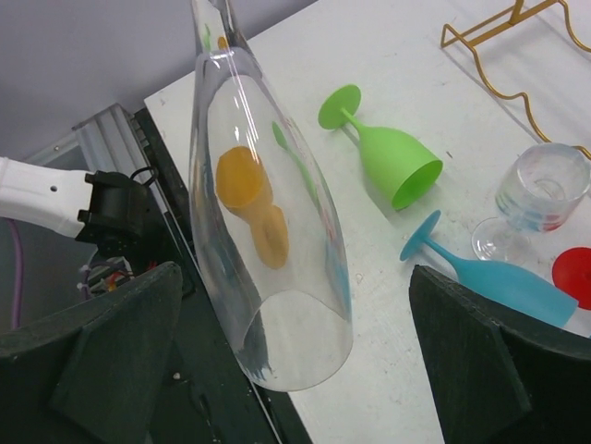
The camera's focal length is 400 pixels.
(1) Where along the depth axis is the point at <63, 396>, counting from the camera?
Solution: 7.5 cm.
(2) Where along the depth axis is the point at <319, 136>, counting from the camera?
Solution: 60.8 cm.
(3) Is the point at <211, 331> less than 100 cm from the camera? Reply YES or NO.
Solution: YES.
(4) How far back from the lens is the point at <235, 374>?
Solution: 49.2 cm.
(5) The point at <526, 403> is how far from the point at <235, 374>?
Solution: 46.2 cm.
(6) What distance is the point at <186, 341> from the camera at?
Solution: 51.9 cm.
